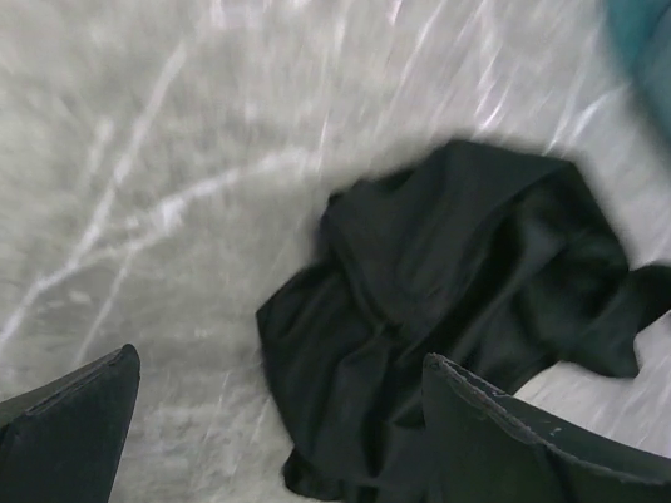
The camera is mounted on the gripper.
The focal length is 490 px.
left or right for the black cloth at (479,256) right
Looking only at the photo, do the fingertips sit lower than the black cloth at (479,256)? yes
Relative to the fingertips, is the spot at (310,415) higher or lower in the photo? lower
